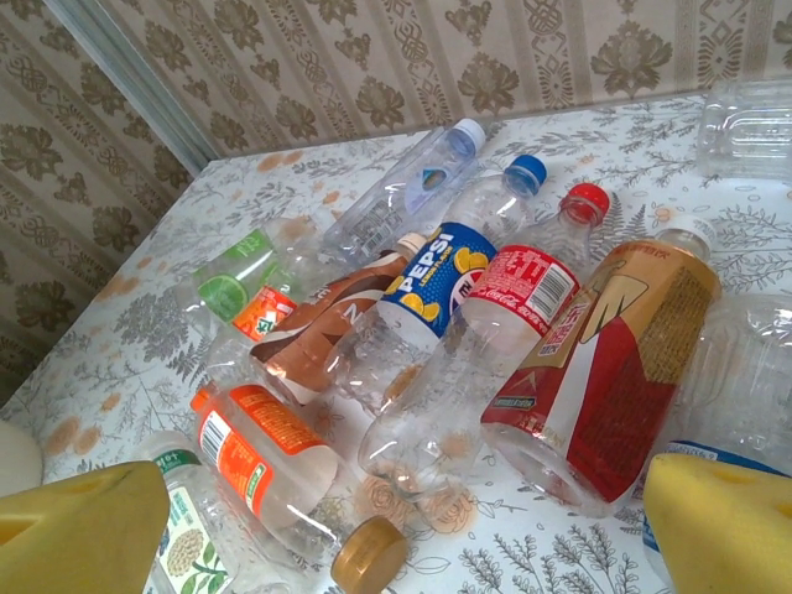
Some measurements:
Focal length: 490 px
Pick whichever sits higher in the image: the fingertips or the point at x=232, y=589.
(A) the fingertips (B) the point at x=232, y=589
A
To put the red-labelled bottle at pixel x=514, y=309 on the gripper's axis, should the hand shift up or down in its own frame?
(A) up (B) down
B
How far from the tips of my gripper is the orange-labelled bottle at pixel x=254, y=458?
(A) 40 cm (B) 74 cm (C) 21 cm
C
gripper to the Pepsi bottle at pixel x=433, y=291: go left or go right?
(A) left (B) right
B
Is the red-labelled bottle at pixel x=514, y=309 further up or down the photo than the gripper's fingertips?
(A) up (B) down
A
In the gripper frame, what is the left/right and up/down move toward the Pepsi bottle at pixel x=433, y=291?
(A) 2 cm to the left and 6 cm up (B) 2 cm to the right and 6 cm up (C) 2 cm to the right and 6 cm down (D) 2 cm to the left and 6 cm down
C
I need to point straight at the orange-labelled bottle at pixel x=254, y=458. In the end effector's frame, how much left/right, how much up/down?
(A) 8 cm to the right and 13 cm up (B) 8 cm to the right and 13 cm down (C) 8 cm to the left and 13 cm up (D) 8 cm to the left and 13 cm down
D
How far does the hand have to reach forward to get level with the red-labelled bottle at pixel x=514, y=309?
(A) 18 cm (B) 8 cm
A
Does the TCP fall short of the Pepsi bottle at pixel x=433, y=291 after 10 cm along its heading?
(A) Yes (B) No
A
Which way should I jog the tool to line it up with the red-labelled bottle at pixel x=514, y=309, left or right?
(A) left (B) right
B
